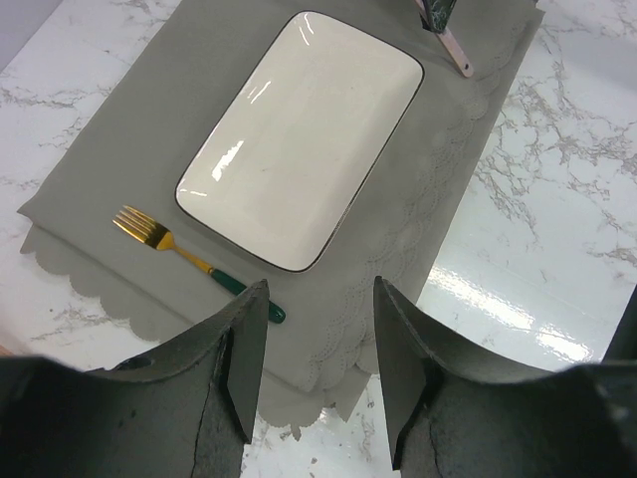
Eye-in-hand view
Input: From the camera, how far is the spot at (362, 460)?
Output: It's roughly 35 cm from the lens.
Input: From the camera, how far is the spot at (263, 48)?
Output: It's roughly 43 cm from the lens.
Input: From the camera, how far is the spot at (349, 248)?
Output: It's roughly 38 cm from the lens.
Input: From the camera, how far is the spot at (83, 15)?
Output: It's roughly 46 cm from the lens.
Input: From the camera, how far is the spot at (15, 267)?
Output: It's roughly 39 cm from the lens.
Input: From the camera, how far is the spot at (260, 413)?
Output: It's roughly 35 cm from the lens.
